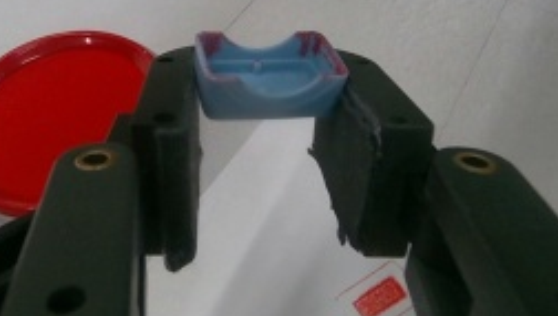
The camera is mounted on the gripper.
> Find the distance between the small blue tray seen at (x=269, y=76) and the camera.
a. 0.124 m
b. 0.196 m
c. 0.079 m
c. 0.079 m
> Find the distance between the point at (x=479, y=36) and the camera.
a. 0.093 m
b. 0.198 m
b. 0.198 m
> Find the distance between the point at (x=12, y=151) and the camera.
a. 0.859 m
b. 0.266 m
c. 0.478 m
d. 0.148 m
d. 0.148 m
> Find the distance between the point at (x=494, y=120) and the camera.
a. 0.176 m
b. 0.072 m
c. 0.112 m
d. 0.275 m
a. 0.176 m
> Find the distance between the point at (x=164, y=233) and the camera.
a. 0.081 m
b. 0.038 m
a. 0.081 m
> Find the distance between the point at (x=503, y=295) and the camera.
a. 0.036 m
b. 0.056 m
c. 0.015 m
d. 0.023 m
b. 0.056 m
